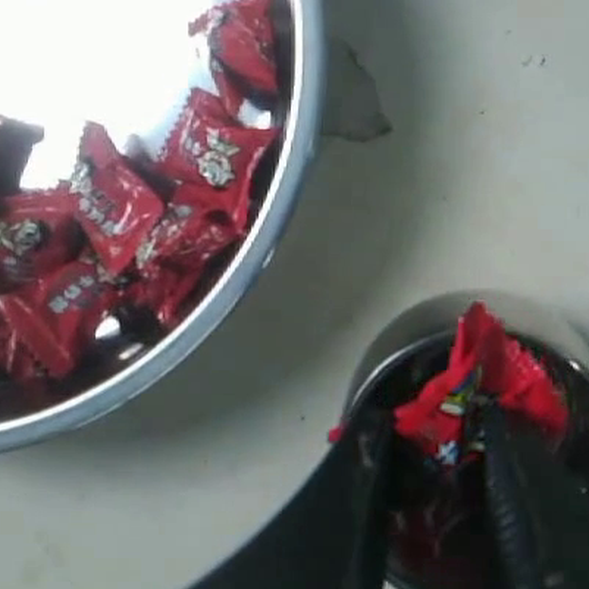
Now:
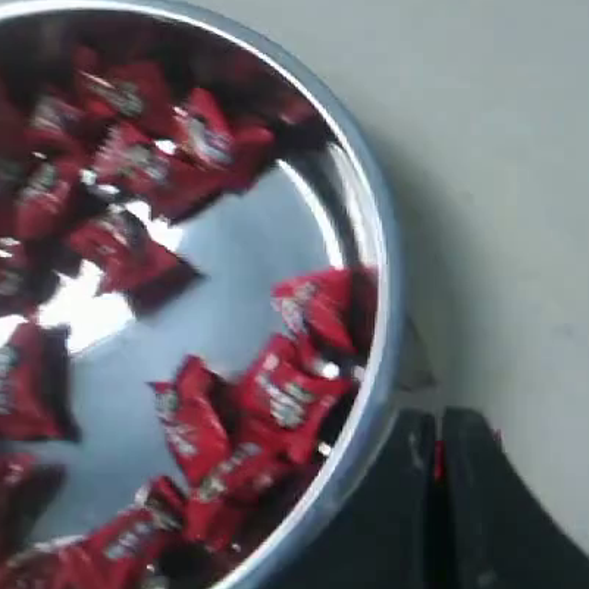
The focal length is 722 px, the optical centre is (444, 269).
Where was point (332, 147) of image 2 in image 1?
out of view
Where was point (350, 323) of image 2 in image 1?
[275, 63]
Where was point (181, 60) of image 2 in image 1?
out of view
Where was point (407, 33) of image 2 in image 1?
out of view
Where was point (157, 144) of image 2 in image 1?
out of view
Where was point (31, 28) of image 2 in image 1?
out of view
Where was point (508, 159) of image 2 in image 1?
out of view
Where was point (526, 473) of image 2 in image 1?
[495, 227]
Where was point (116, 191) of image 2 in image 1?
out of view
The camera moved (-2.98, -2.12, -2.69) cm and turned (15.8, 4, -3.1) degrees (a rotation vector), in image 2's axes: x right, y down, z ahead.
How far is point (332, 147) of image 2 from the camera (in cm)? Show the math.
Same point in image 1: out of view, so can't triangulate
Depth by eye ~ 25.0 cm
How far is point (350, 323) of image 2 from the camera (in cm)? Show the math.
Same point in image 1: (275, 63)
Lens distortion: small
Without the rotation = (275, 63) rotated by (-15.8, -4, 3.1) degrees = (235, 256)
Disparity in x = 235 - 350 = -115 px
Pixels from centre = 235 - 444 = -209 px
Depth = (focal length * move right - pixels from centre * move ahead) / disparity = (722 * (-2.98) - (-209) * (-2.69)) / (-115) = (-2151.56 - 562.21) / (-115) = -2713.77 / (-115) = 23.6 cm
